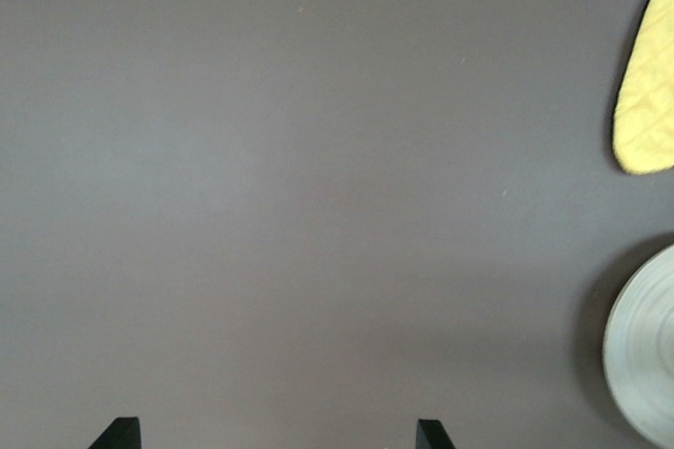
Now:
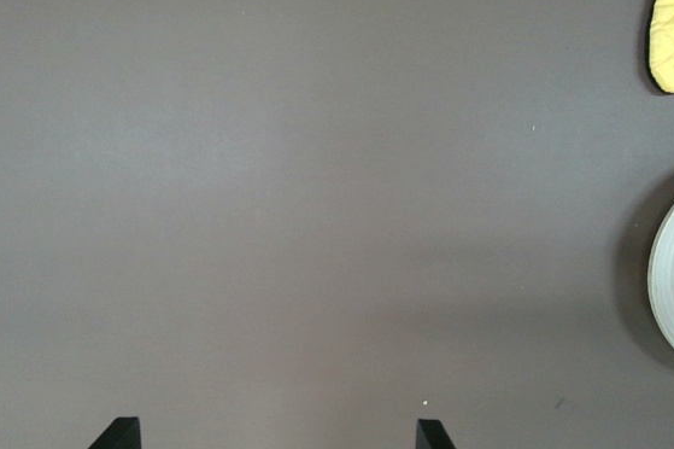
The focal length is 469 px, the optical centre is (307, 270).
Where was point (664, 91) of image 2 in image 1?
[626, 171]
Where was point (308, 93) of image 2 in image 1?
[291, 141]
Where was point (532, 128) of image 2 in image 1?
[503, 193]
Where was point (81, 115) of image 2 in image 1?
[68, 141]
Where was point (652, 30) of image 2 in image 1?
[617, 114]
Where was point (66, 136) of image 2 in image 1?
[51, 160]
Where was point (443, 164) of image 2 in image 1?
[416, 220]
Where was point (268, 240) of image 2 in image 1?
[241, 279]
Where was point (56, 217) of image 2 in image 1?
[32, 238]
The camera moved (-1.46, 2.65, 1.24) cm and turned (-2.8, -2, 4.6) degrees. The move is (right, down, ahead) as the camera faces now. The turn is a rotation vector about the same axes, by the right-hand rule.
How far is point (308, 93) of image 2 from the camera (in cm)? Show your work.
Same point in image 1: (291, 141)
Lens distortion: small
Corrected for the turn = (291, 141) rotated by (2.8, 2, -4.6) degrees = (296, 117)
Parallax in y = 117 - 93 = 24 px
Pixels from centre = 117 - 270 = -153 px
Depth = (focal length * move down - pixels from centre * move ahead) / parallax = (469 * 2.65 - (-153) * 1.24) / 24 = (1242.85 - (-189.72)) / 24 = 1432.57 / 24 = 59.7 cm
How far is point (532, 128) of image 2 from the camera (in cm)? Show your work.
Same point in image 1: (503, 193)
Lens distortion: small
Corrected for the turn = (503, 193) rotated by (2.8, 2, -4.6) degrees = (517, 151)
Parallax in y = 151 - 128 = 23 px
Pixels from centre = 151 - 270 = -119 px
Depth = (focal length * move down - pixels from centre * move ahead) / parallax = (469 * 2.65 - (-119) * 1.24) / 23 = (1242.85 - (-147.56)) / 23 = 1390.41 / 23 = 60.5 cm
